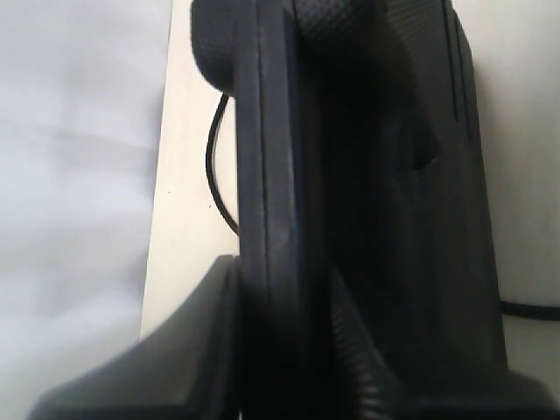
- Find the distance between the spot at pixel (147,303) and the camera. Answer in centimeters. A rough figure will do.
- 50 centimeters.
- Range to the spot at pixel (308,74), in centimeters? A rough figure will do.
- 11 centimeters.
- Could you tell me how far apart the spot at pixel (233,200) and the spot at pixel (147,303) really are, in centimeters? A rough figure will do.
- 18 centimeters.
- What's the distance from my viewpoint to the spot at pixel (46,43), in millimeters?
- 423 millimeters.
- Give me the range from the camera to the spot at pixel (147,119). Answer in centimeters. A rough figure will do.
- 51 centimeters.
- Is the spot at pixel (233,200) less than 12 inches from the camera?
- No.
